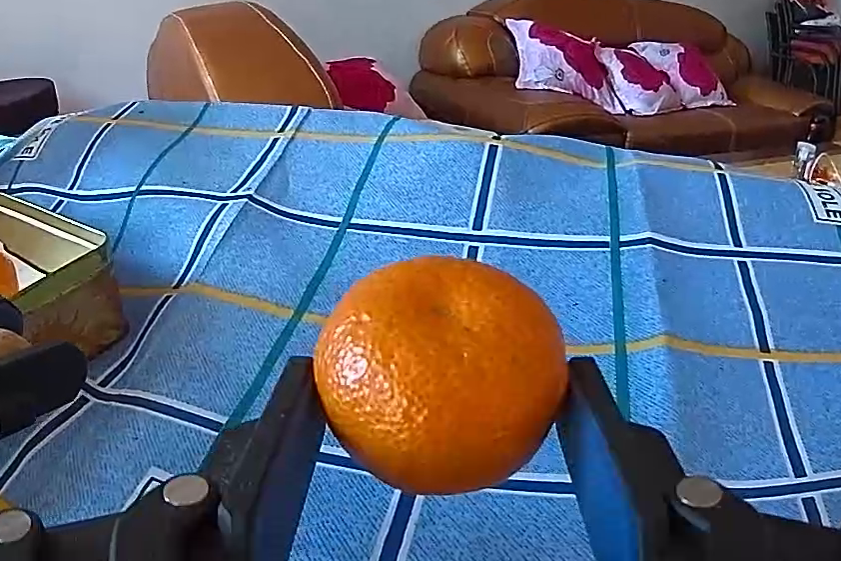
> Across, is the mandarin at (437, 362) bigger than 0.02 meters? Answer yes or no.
Yes
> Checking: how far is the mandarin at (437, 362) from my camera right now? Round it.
10 centimeters
